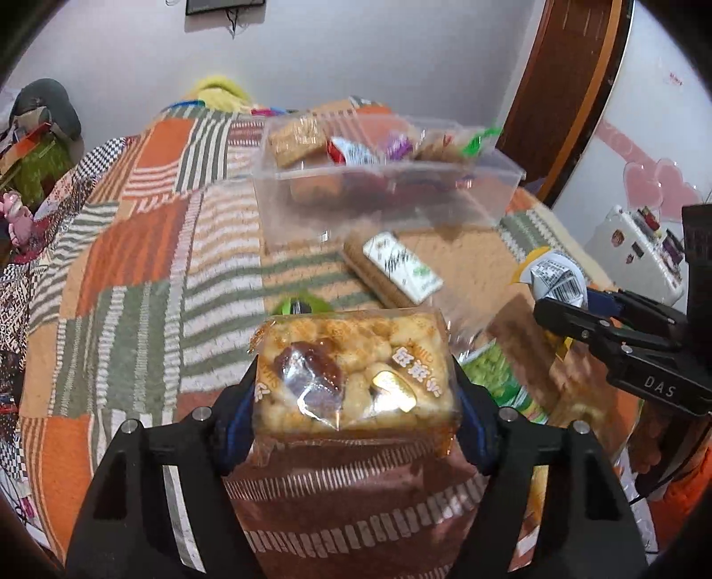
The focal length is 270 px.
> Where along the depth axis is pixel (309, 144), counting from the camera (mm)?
242 mm
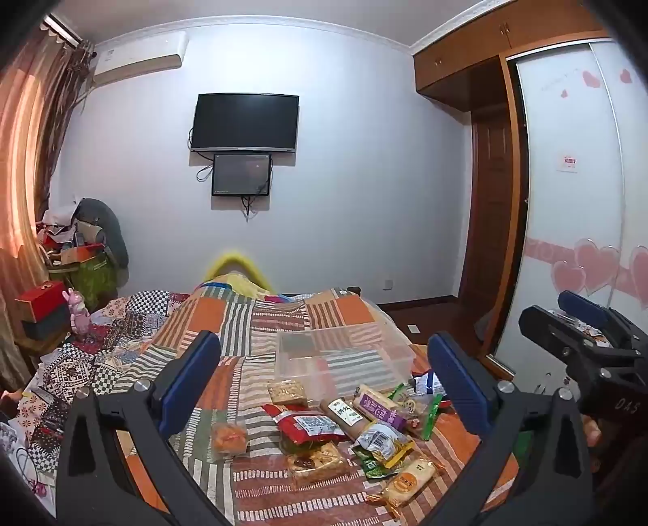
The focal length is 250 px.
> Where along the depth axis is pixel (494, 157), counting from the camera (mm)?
1753 mm
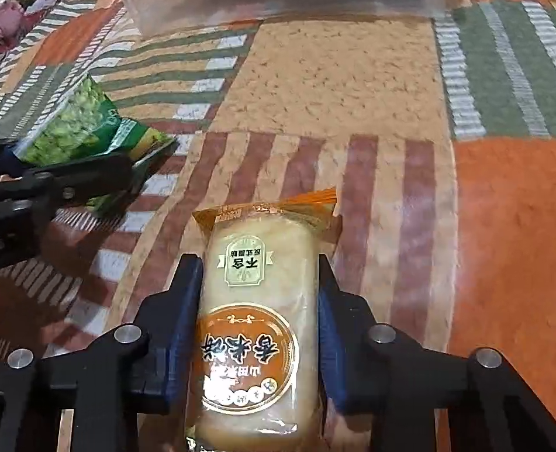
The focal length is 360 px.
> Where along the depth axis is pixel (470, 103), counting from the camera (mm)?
149 mm
